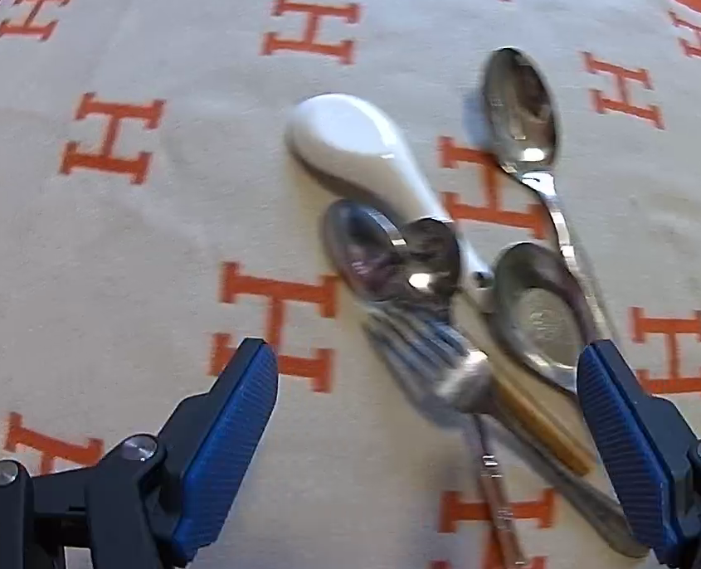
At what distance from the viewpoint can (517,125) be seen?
0.209m

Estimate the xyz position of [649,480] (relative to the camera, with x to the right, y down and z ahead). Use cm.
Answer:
(4.8, 3.5, 7.0)

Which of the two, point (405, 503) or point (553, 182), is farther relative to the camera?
point (553, 182)

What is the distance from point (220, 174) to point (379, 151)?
0.224 feet

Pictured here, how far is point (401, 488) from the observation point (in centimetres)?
17.8

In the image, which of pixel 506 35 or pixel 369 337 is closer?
pixel 369 337

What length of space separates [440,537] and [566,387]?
0.256ft

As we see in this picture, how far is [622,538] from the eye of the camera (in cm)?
17.2

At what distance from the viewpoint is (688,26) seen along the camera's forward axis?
265mm

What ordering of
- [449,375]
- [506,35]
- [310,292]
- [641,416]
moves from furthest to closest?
[506,35], [310,292], [449,375], [641,416]

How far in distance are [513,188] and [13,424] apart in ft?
0.787

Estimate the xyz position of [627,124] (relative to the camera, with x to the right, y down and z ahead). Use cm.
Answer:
(14.7, -8.3, 23.3)

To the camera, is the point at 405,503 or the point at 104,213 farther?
the point at 104,213

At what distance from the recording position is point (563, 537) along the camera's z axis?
174 millimetres

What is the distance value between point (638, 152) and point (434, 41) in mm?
123

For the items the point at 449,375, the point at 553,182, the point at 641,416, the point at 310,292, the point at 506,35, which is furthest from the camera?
the point at 506,35

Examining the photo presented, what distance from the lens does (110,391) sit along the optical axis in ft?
0.590

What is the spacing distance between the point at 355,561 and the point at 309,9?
0.834ft

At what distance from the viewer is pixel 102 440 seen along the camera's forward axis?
6.85 inches

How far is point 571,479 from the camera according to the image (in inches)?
7.08

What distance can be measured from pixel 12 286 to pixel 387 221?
16.4cm

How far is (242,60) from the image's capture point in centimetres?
22.6

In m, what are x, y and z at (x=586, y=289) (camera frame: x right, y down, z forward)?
(0.101, 0.004, 0.204)
